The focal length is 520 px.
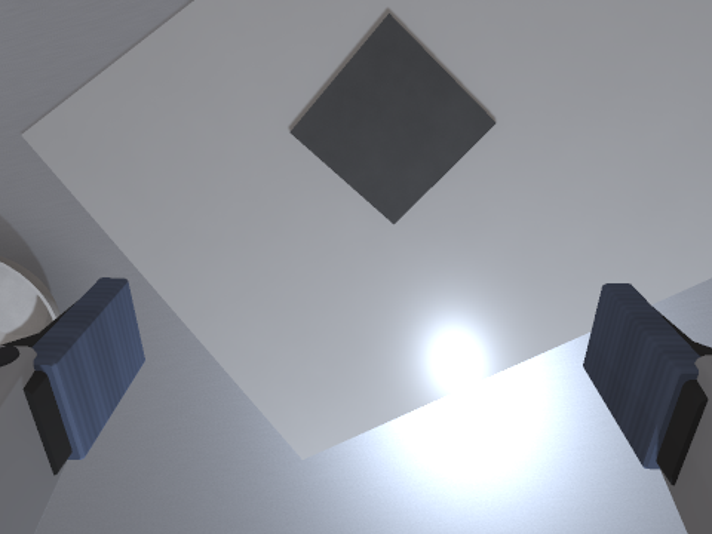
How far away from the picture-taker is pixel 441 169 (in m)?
0.37

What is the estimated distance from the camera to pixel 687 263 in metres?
0.39

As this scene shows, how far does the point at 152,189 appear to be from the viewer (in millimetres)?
385

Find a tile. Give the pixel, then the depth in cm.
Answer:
[392,122], 35.4 cm

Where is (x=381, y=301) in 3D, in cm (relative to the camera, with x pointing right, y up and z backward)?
(2.1, -2.8, -41.7)

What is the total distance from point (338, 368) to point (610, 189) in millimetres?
253

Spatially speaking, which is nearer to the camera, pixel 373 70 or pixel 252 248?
pixel 373 70

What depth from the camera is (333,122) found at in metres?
0.35

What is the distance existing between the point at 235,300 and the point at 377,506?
26.0 cm

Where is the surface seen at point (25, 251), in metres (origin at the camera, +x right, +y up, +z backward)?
(-0.262, 0.012, -0.414)

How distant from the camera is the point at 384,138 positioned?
35.9 cm

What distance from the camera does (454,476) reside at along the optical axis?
49.6 cm

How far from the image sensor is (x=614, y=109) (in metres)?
0.35

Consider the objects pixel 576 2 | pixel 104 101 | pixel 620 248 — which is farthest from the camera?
pixel 620 248

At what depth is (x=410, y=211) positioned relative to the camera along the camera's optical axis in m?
0.38

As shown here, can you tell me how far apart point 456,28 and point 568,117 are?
9.6 centimetres

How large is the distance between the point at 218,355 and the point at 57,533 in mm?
311
